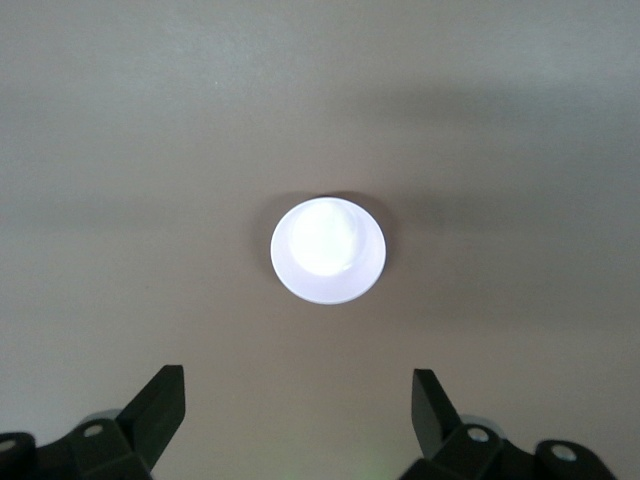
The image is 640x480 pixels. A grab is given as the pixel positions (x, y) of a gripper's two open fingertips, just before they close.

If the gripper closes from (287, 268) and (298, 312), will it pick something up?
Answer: No

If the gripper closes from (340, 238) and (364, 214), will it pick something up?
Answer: No

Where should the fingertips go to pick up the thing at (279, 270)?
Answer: [[325, 260], [336, 305]]

